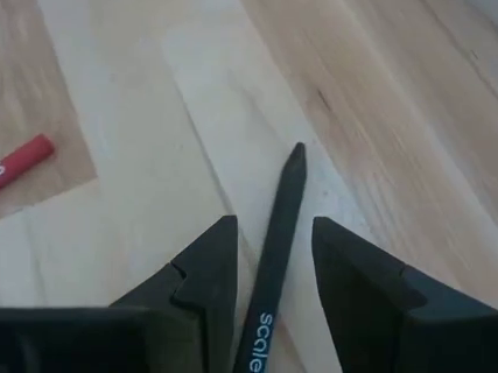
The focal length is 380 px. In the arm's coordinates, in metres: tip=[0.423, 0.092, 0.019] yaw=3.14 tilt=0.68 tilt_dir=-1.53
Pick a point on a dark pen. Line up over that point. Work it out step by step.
Dark pen: at (273, 259)
Where the gripper would land: (272, 241)
Gap right in the image: about 0.001 m
Gap up in the image: about -0.006 m
Image right, in the arm's axes = (cos(yaw), sin(yaw)) = (cos(3.14), sin(3.14)) = (-1.000, 0.002)
Image up, in the arm's axes = (-sin(yaw), cos(yaw)) = (-0.002, -1.000)
Move = gap right * image right + gap up * image up = 0.001 * (-1.000, 0.002) + (-0.006) * (-0.002, -1.000) = (-0.001, 0.006) m
Target = tip + move = (0.423, 0.092) + (-0.001, 0.006) = (0.422, 0.098) m
Distance to move = sqrt((-0.001)^2 + 0.006^2) = 0.006 m
Lined up to begin with (within 0.02 m)? 0.006 < 0.02, so yes
